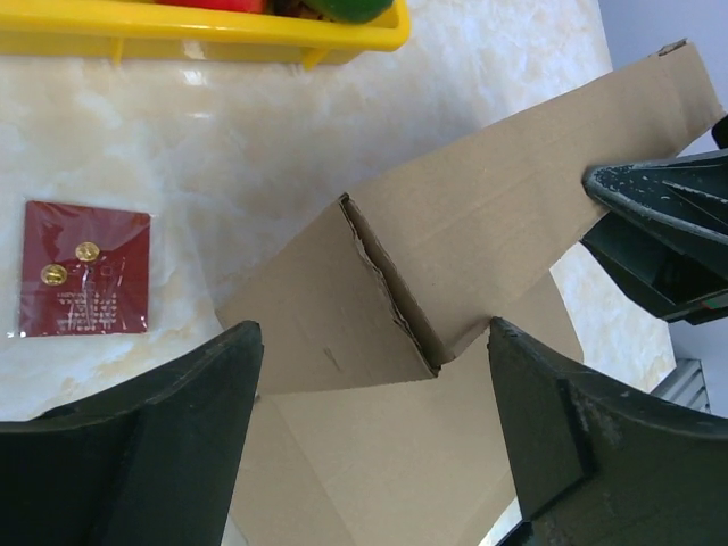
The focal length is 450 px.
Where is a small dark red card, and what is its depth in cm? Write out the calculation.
Location: (80, 290)
Opposite edges: (83, 333), (88, 207)
Size in the image = sqrt((88 - 83)**2 + (333 - 207)**2) = 126 px
True size ~ 6.8 cm
Depth = focal length * true size / size in the image = 450 * 6.8 / 126 = 24.3 cm
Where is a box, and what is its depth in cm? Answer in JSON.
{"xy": [385, 295], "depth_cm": 13.5}
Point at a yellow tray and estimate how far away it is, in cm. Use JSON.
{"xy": [115, 29], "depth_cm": 20.6}
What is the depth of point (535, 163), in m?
0.179
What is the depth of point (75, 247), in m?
0.235
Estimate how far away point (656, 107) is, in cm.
24.8
